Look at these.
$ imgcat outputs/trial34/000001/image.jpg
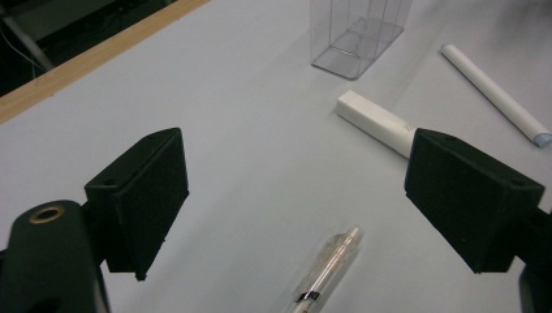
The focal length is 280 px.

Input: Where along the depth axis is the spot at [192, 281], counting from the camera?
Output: Approximately 7.7 inches
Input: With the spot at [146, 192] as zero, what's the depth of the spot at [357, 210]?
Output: Approximately 5.5 inches
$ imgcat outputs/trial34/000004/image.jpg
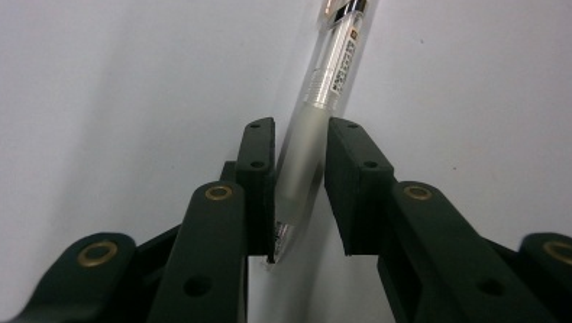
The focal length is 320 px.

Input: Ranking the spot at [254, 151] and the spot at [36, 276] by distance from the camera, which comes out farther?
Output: The spot at [36, 276]
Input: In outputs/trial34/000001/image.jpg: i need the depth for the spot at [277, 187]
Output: Approximately 9.3 inches
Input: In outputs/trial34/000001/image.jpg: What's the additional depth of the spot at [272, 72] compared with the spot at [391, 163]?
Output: Approximately 3.6 inches
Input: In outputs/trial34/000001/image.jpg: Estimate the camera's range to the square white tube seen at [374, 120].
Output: Approximately 9.5 inches
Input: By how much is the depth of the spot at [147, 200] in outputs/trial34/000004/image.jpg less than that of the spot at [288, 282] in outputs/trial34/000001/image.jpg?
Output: 3.1 inches
